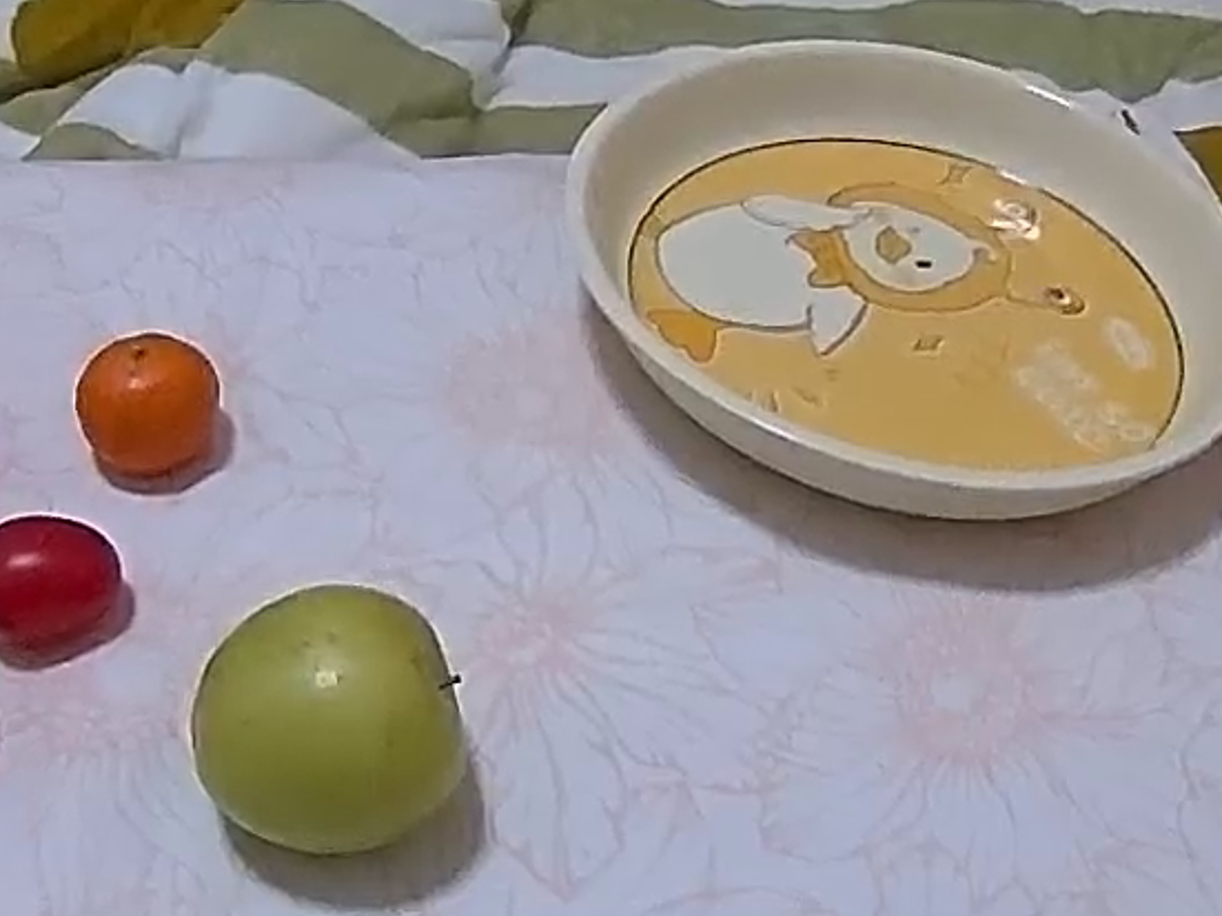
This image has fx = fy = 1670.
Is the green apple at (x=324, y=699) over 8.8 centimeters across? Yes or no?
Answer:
no
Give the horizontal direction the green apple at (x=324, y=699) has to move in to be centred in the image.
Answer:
right
